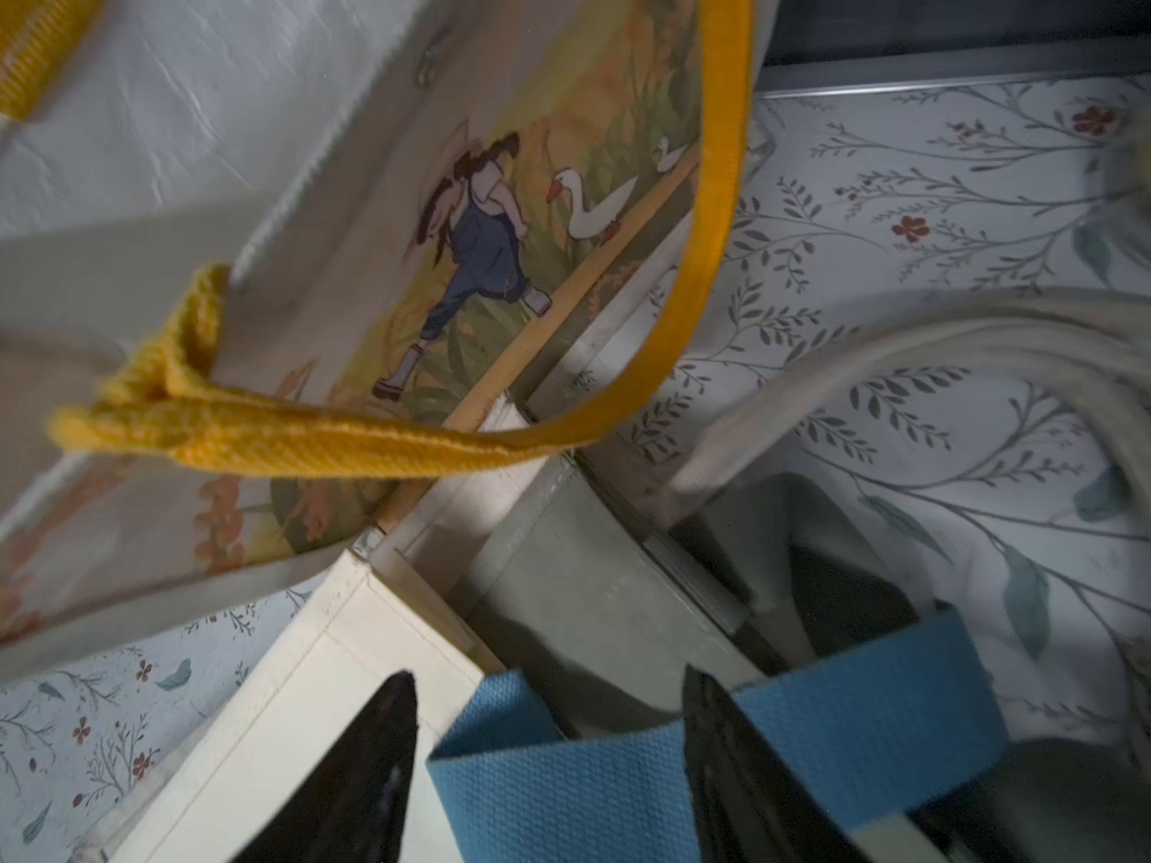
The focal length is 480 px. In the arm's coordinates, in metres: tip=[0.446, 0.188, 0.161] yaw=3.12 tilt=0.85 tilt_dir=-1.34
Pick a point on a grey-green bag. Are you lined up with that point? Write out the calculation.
Grey-green bag: at (579, 597)
Where the gripper would land if lowered vertically: (623, 660)
Gap right in the image ≈ -0.015 m
Gap up in the image ≈ 0.020 m
Image right, in the arm's axes = (cos(yaw), sin(yaw)) = (cos(3.12), sin(3.12)) = (-1.000, 0.022)
Image up, in the arm's axes = (-sin(yaw), cos(yaw)) = (-0.022, -1.000)
Move = gap right × image right + gap up × image up = -0.015 × (-1.000, 0.022) + 0.020 × (-0.022, -1.000) = (0.015, -0.020) m
Target = tip + move = (0.446, 0.188) + (0.015, -0.020) = (0.461, 0.168) m
Distance to move = √(0.015² + (-0.020)²) = 0.025 m
Lined up (within 0.02 m)? 0.025 ≥ 0.02, so no
